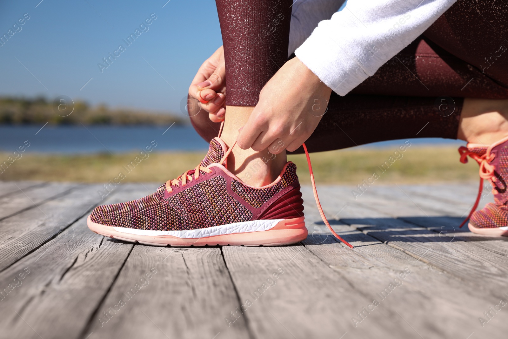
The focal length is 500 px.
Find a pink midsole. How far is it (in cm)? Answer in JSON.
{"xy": [245, 238], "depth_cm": 60.6}
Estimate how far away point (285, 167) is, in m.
0.615
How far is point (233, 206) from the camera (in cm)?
60.6
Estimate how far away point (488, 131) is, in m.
0.684
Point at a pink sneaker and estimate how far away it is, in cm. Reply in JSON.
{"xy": [209, 210], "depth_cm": 60.9}
